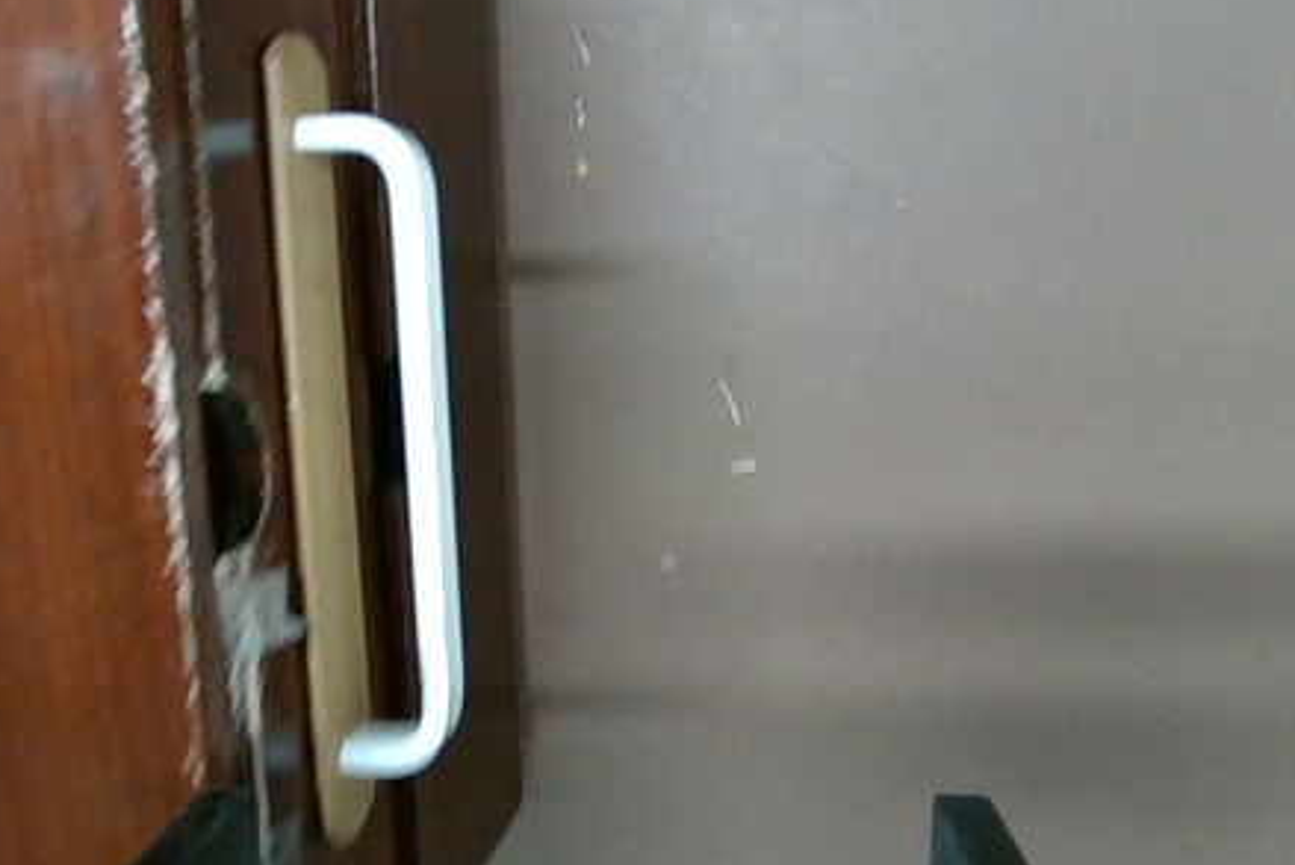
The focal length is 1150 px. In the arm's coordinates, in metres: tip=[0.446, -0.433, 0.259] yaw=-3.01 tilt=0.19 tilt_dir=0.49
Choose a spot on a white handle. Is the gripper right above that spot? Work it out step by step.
White handle: pixel (382, 748)
Spot straight below the gripper: (769, 447)
Error right in the image ≈ -0.084 m
Error up in the image ≈ -0.045 m
Image right, in the arm's axes = (cos(yaw), sin(yaw)) = (cos(-3.01), sin(-3.01)) = (-0.991, -0.131)
Image up, in the arm's axes = (-sin(yaw), cos(yaw)) = (0.131, -0.991)
Move = error right × image right + error up × image up = -0.084 × (-0.991, -0.131) + (-0.045) × (0.131, -0.991) = (0.077, 0.056) m
New position = tip + move = (0.446, -0.433) + (0.077, 0.056) = (0.523, -0.377) m
Distance to move = √(0.077² + 0.056²) = 0.095 m
Lined up (within 0.02 m)? 0.095 ≥ 0.02, so no
